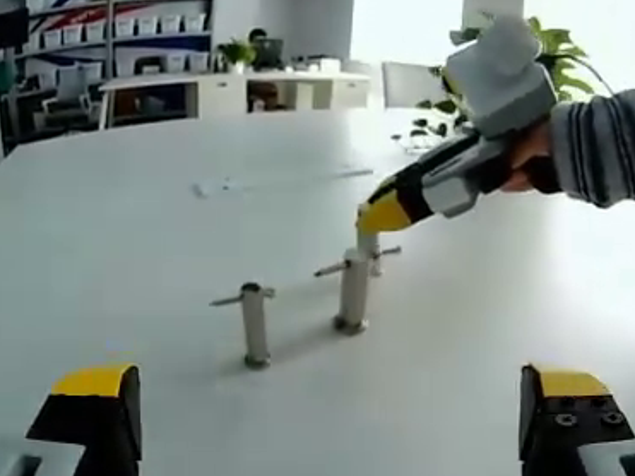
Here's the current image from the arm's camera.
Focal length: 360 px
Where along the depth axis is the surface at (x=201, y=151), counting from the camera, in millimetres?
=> approximately 691 mm
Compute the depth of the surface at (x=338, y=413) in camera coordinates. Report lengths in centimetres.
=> approximately 20.8 cm
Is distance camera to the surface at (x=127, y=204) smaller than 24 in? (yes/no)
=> yes
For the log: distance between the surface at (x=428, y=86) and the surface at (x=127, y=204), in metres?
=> approximately 1.657 m
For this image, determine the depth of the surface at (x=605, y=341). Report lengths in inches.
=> approximately 9.8 in
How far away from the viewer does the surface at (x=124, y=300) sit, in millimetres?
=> approximately 285 mm
